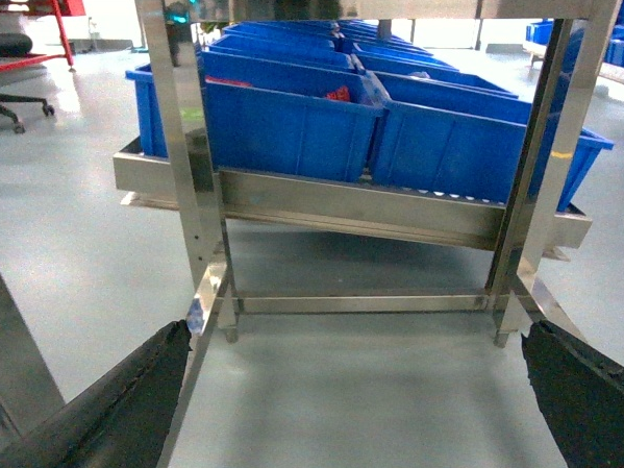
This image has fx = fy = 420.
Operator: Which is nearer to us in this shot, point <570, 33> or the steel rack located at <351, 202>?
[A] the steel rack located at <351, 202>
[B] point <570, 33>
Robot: B
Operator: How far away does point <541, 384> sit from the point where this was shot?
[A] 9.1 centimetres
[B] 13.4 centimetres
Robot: A
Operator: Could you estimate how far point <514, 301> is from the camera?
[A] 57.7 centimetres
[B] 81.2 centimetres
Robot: B
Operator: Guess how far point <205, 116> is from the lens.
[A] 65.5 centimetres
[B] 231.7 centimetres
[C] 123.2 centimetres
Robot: A
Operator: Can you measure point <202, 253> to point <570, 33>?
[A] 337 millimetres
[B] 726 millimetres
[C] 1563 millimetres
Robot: B
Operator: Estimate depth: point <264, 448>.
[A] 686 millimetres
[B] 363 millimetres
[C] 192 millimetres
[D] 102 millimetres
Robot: A
